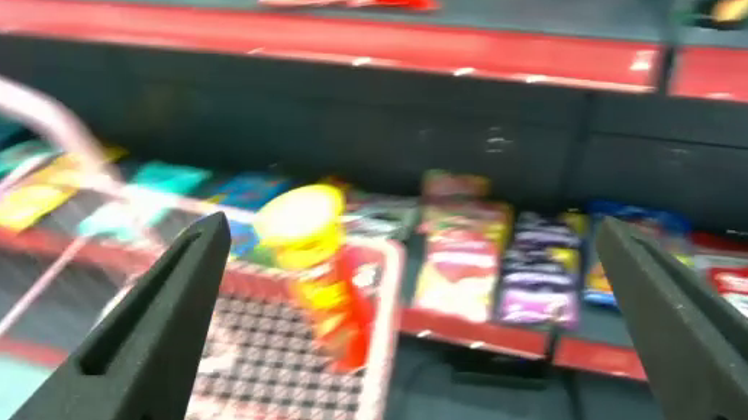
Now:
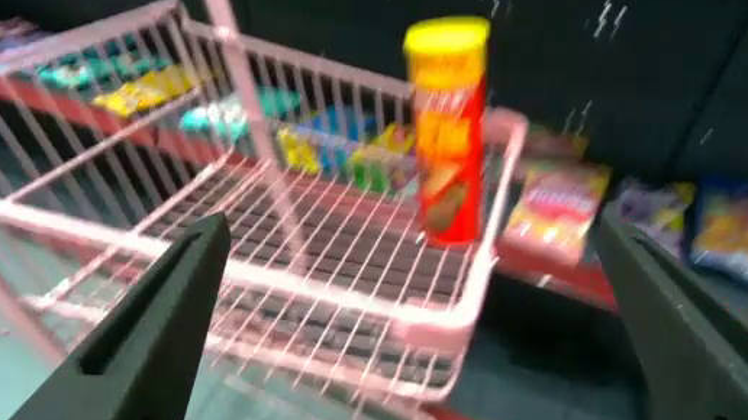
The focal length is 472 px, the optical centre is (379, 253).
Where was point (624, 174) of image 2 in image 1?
[521, 211]
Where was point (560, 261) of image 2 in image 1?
[468, 323]
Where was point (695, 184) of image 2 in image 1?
[584, 214]
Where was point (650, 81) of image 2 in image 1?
[530, 125]
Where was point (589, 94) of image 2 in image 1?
[478, 140]
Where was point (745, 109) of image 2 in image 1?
[617, 142]
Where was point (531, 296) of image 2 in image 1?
hidden
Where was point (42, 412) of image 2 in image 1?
on the gripper
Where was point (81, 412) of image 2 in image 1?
on the gripper
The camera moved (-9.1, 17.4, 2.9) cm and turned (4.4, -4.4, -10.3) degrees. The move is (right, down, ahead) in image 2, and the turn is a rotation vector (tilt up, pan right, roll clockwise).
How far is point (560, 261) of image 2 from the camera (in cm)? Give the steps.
Same point in image 1: (468, 323)
Lens distortion: small
With the camera's turn undone = (468, 323) rotated by (-4.4, 4.4, 10.3) degrees = (490, 381)
Shift in y = 381 - 261 = 120 px
Pixels from centre = 381 - 253 = 128 px
Depth = (focal length * move down - pixels from centre * move ahead) / shift = (472 * 17.4 - 128 * 2.9) / 120 = (8212.8 - 371.2) / 120 = 7841.6 / 120 = 65.3 cm
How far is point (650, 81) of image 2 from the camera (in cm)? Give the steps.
Same point in image 1: (530, 125)
Lens distortion: small
With the camera's turn undone = (530, 125) rotated by (-4.4, 4.4, 10.3) degrees = (586, 192)
Shift in y = 192 - 81 = 111 px
Pixels from centre = 192 - 253 = -61 px
Depth = (focal length * move down - pixels from centre * move ahead) / shift = (472 * 17.4 - (-61) * 2.9) / 111 = (8212.8 - (-176.9)) / 111 = 8389.7 / 111 = 75.6 cm
